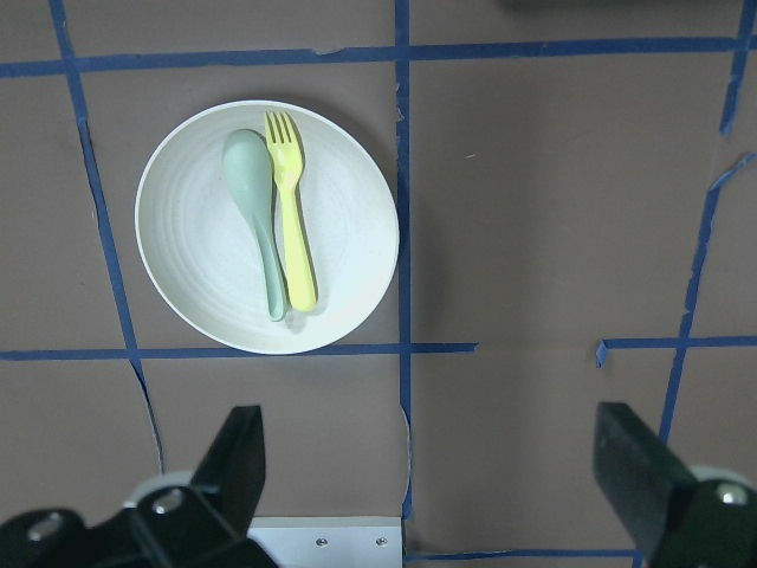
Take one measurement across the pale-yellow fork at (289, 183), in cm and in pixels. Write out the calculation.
Real size ~ 15.7 cm
Edges: (280, 111), (306, 312)
Apparent size = sqrt((306 - 280)**2 + (312 - 111)**2) = 203 px
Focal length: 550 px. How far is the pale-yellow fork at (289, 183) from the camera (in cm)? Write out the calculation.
Distance = focal length * real size / apparent size = 550 * 15.7 / 203 = 42.5 cm
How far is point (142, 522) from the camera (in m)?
0.09
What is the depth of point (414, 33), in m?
0.39
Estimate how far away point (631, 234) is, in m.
0.44
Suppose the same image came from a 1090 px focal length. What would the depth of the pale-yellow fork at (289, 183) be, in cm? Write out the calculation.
Distance = focal length * real size / apparent size = 1090 * 15.7 / 203 = 84.3 cm
